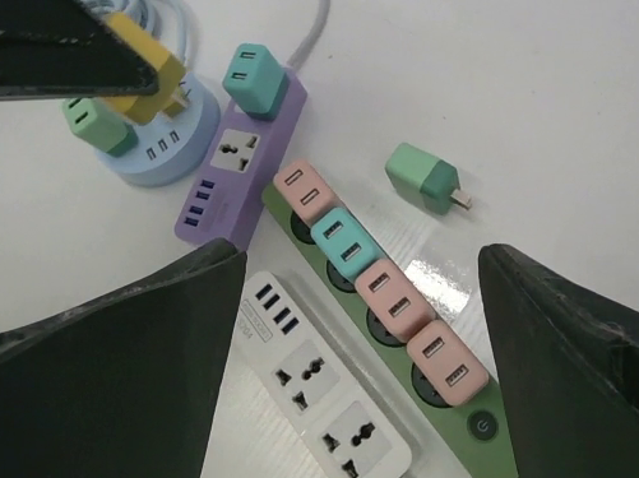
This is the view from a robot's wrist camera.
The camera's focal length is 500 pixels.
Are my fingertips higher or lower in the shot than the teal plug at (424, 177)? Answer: lower
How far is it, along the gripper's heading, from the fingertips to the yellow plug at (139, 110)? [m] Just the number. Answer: 0.114
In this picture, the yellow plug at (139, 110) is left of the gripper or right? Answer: left
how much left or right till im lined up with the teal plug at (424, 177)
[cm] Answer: right: 3.9
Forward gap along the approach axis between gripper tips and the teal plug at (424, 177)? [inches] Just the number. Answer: 5.5
